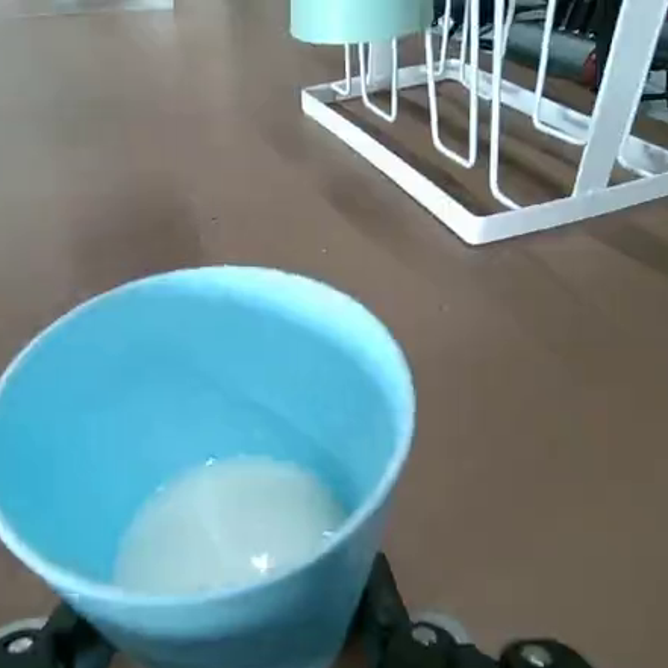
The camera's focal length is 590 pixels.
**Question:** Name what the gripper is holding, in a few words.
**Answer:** A light blue cup

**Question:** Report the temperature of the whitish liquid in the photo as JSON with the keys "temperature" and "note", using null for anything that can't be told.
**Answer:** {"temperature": null, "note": "The temperature can't be told from a photo."}

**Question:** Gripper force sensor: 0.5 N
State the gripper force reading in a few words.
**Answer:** 0.5 N

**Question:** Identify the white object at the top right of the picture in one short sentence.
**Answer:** It is a white rack with looped wire holders.

